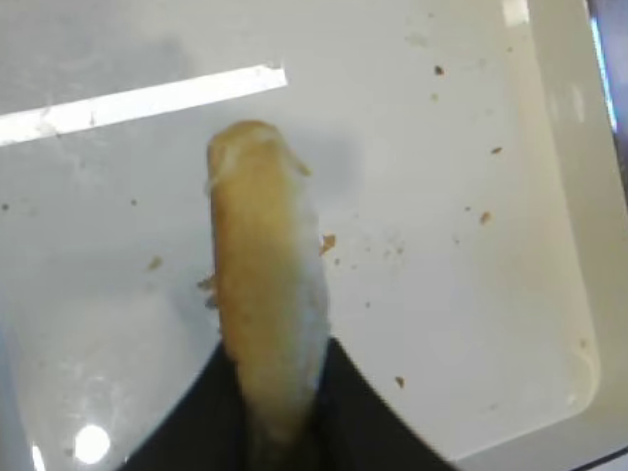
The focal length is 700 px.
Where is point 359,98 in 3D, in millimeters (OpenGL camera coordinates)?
(18, 53, -271)

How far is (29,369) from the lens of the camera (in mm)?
232

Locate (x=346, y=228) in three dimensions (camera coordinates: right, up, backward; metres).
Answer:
(0.013, 0.003, -0.270)

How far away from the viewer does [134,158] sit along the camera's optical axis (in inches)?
9.54

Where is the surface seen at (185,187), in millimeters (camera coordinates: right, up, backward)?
(-46, 17, -249)

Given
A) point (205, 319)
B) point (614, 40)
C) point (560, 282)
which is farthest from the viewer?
point (560, 282)

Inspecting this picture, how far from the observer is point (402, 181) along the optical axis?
277 millimetres

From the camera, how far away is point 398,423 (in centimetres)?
8.8

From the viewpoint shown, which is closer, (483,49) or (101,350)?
(101,350)

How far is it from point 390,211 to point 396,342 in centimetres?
5.2

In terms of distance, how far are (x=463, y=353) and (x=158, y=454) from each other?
22.4cm

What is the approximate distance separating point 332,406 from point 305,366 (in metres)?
0.01

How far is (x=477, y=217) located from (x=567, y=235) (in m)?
0.04

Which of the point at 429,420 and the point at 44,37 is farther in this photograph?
the point at 429,420

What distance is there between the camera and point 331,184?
26.7cm

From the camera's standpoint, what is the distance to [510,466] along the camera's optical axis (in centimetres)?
28.4

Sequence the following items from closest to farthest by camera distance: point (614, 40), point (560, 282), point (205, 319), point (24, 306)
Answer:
point (24, 306) → point (205, 319) → point (614, 40) → point (560, 282)

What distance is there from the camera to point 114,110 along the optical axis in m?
0.24

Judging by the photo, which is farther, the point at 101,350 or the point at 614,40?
the point at 614,40

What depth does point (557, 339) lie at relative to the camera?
303 mm

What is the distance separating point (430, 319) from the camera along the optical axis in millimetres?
283

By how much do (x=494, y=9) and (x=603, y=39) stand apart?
1.69 inches
